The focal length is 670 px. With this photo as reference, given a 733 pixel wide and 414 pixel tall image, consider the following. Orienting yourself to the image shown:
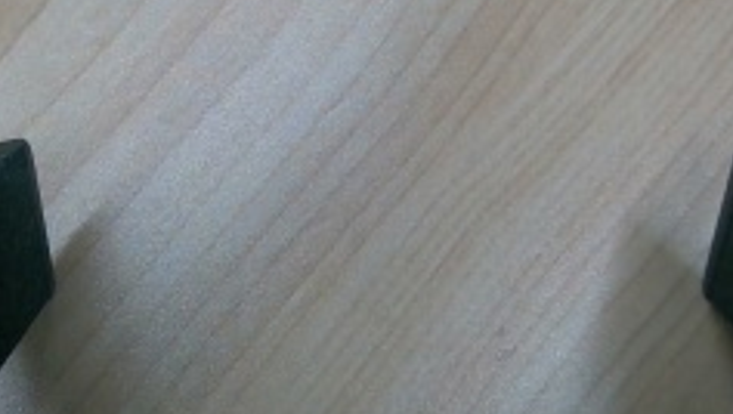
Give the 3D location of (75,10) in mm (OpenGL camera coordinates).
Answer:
(-49, 33, -109)

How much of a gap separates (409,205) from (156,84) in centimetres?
4.5

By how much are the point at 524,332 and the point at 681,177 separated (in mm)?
35

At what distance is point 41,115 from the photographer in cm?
10.2

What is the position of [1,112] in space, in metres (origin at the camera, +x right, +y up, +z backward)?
(-0.057, 0.015, -0.102)

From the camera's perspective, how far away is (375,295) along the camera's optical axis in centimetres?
9.6

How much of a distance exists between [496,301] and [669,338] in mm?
24

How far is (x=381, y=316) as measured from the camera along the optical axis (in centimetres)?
9.5

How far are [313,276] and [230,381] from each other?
18mm

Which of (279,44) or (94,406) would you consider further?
(279,44)

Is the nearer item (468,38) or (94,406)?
(94,406)

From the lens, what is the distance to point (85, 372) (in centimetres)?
9.0

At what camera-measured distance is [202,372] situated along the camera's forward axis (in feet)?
0.30

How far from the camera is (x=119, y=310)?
0.304 ft

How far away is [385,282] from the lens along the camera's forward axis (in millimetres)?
96

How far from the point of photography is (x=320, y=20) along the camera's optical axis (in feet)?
0.36

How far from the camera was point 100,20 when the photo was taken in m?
0.11

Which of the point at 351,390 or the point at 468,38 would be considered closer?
the point at 351,390

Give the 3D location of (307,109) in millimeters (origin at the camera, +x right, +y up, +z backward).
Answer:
(-9, 15, -105)

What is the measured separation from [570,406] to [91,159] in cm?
7.7
